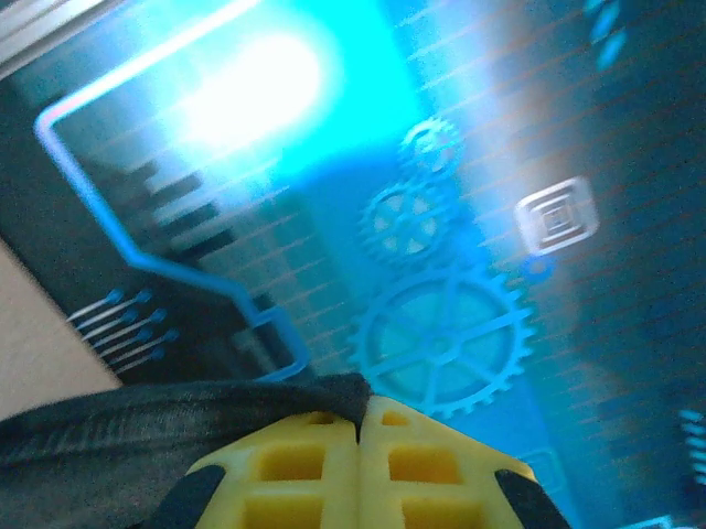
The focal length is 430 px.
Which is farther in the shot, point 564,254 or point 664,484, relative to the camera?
point 664,484

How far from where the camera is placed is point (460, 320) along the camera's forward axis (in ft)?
2.127

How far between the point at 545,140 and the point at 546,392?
406 mm

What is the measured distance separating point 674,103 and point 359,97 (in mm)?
389

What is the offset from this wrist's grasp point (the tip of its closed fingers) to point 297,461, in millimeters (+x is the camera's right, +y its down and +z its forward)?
(-11, -1, -22)

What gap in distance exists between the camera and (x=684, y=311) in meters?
0.636

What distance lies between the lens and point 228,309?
0.640m

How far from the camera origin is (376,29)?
494 millimetres

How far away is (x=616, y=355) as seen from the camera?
668 millimetres

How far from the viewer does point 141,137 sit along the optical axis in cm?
54.4

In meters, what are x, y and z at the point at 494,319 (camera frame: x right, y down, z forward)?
(0.214, 0.083, 0.646)

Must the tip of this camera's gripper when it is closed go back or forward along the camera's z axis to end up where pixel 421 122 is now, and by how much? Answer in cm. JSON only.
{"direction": "forward", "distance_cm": 44.3}

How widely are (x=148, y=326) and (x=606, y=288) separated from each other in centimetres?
68.4

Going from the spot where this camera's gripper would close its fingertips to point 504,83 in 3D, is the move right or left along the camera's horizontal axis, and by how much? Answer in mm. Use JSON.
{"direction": "right", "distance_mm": 182}

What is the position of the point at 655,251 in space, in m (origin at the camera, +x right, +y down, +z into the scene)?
(0.427, -0.017, 0.600)

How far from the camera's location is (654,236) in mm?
591

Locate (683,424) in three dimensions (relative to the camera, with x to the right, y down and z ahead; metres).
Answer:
(0.559, 0.272, 0.718)

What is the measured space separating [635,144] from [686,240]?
6.54 inches

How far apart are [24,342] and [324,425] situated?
25.66 inches

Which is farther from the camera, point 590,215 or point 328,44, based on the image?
point 590,215

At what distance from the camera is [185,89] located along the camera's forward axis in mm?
522

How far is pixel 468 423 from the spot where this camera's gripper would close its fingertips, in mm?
702

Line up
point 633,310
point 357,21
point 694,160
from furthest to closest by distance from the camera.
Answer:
1. point 633,310
2. point 694,160
3. point 357,21

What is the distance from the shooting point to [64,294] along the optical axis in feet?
2.056

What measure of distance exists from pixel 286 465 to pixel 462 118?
531 mm

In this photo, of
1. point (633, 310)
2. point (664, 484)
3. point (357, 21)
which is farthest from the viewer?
point (664, 484)

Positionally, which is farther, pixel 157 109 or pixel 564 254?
pixel 564 254
